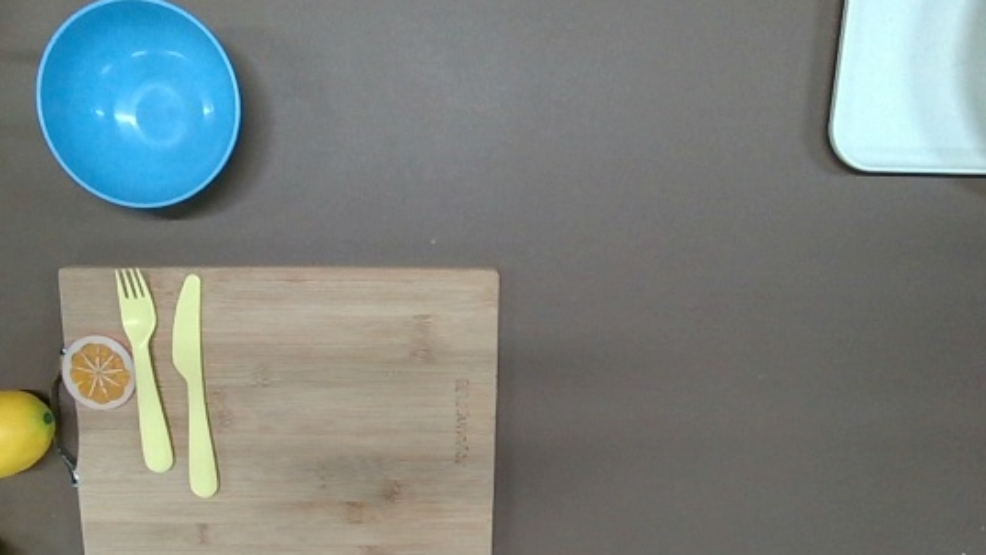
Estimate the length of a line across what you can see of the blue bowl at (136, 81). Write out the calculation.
Physical span ≈ 13.1 cm
Edges: (37, 101), (239, 101)
Span in pixels = 239 - 37 = 202 px
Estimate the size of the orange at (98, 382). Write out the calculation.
Physical span ≈ 5.7 cm
Edges: (98, 335), (98, 408)
Span in pixels = 408 - 335 = 73 px
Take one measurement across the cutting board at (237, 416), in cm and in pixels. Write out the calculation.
Physical span ≈ 32.3 cm
Edges: (78, 416), (494, 416)
Span in pixels = 494 - 78 = 416 px
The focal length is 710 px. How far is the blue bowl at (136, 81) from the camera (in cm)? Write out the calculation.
Depth = focal length · physical span / span in pixels = 710 · 13.1 / 202 = 46.0 cm
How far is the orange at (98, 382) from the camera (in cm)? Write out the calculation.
Depth = focal length · physical span / span in pixels = 710 · 5.7 / 73 = 55.4 cm
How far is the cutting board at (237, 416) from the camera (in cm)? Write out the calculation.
Depth = focal length · physical span / span in pixels = 710 · 32.3 / 416 = 55.1 cm
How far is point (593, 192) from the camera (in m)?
0.530
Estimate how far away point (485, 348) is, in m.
0.540
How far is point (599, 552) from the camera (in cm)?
58.1
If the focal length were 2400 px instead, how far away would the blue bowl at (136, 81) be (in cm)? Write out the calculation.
Depth = focal length · physical span / span in pixels = 2400 · 13.1 / 202 = 155.6 cm
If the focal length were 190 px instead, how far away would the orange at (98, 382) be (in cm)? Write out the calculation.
Depth = focal length · physical span / span in pixels = 190 · 5.7 / 73 = 14.8 cm
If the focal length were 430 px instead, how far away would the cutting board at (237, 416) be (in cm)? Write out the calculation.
Depth = focal length · physical span / span in pixels = 430 · 32.3 / 416 = 33.4 cm
